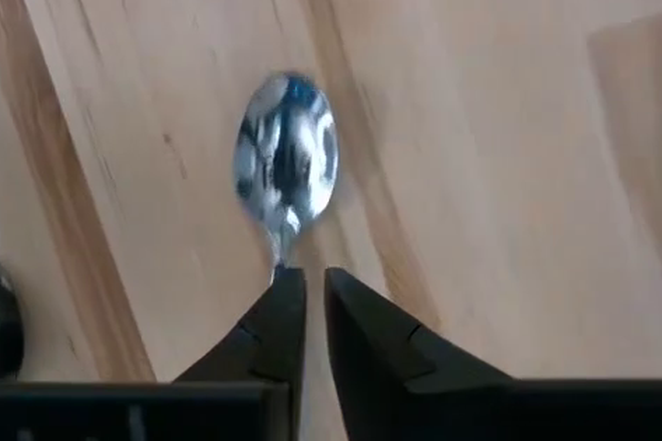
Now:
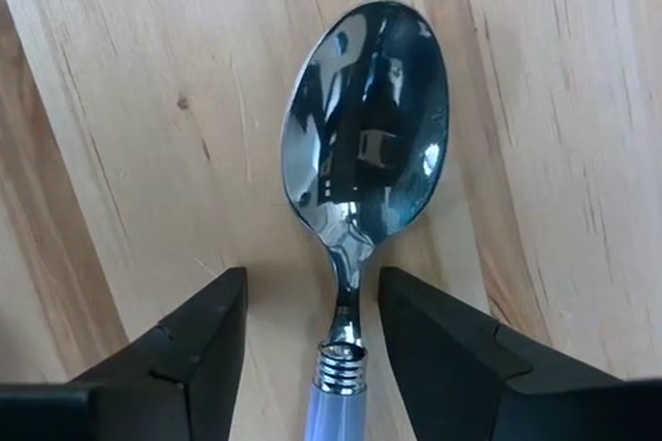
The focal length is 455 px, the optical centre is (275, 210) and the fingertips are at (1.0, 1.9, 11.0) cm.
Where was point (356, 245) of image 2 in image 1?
[286, 228]
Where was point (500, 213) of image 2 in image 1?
[383, 205]
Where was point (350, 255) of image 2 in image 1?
[282, 233]
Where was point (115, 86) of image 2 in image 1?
[121, 129]
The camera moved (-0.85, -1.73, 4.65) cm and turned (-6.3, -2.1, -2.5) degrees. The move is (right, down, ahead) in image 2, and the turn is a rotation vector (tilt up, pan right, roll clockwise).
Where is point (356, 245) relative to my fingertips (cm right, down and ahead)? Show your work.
Match in image 1: (286, 228)
Lens distortion: small
With the camera's turn undone = (286, 228) rotated by (6.3, 2.1, 2.5) degrees = (303, 179)
Disparity in y = 179 - 245 = -66 px
Pixels from centre = 179 - 210 = -31 px
Depth = (focal length * move down - pixels from centre * move ahead) / disparity = (455 * (-1.73) - (-31) * 4.65) / (-66) = (-787.15 - (-144.15)) / (-66) = -643 / (-66) = 9.7 cm
Right of the camera = (x - centre x) * depth / focal length = (356 - 275) * 9.7 / 455 = 1.7 cm
Down from the camera = (y - centre y) * depth / focal length = (245 - 210) * 9.7 / 455 = 0.7 cm
From the fingertips = (right, down, depth) - fingertips = (1.7, 0.7, 9.7) - (1.0, 1.9, 11.0) = (0.7, -1.2, -1.3) cm
Between the fingers? maybe
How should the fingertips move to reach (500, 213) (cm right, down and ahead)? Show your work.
Match in image 1: (383, 205)
Lens distortion: small
With the camera's turn undone = (383, 205) rotated by (6.3, 2.1, 2.5) degrees = (403, 160)
Disparity in x = 403 - 500 = -97 px
Pixels from centre = 403 - 275 = 128 px
Depth = (focal length * move right - pixels from centre * move ahead) / disparity = (455 * (-0.85) - 128 * 4.65) / (-97) = (-386.75 - 595.2) / (-97) = -981.95 / (-97) = 10.1 cm
Right of the camera = (x - centre x) * depth / focal length = (500 - 275) * 10.1 / 455 = 5.0 cm
Down from the camera = (y - centre y) * depth / focal length = (213 - 210) * 10.1 / 455 = 0.1 cm
From the fingertips = (right, down, depth) - fingertips = (5.0, 0.1, 10.1) - (1.0, 1.9, 11.0) = (4.0, -1.8, -0.9) cm
Between the fingers? no
